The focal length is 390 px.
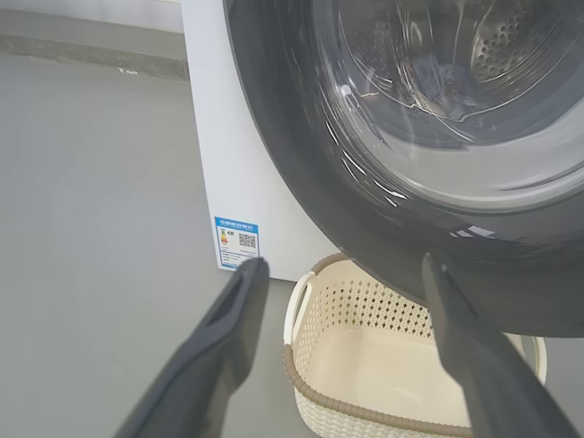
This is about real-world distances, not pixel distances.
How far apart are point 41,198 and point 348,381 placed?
639 mm

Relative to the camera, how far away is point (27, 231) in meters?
0.717

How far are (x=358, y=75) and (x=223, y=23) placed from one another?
14.9 centimetres

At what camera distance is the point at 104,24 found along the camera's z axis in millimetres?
1206

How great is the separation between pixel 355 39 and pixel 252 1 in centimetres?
11.2

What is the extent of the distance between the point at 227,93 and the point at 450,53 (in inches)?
9.80

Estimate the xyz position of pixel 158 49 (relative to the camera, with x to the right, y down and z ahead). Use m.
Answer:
(-0.364, -0.465, 1.099)

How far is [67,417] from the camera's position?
494 mm

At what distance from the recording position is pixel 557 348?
54.4 centimetres

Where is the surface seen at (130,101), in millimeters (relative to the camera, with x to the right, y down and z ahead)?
(-402, -295, 1028)

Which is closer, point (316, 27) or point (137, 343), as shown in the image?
point (316, 27)

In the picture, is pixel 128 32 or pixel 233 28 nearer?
pixel 233 28

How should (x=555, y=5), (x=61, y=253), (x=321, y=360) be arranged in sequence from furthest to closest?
1. (x=61, y=253)
2. (x=321, y=360)
3. (x=555, y=5)

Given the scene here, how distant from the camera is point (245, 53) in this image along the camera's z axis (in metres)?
0.380

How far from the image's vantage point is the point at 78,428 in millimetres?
485

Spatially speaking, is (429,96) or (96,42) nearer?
(429,96)

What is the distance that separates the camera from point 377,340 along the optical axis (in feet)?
1.890

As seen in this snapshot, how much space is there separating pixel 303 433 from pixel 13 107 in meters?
0.992

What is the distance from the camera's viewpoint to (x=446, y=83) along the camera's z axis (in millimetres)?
395

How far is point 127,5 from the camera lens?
1134 mm

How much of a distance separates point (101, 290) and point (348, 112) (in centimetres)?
46.1

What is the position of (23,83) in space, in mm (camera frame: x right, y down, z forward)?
(-684, -349, 1069)

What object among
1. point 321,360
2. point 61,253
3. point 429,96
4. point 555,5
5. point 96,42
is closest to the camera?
point 555,5
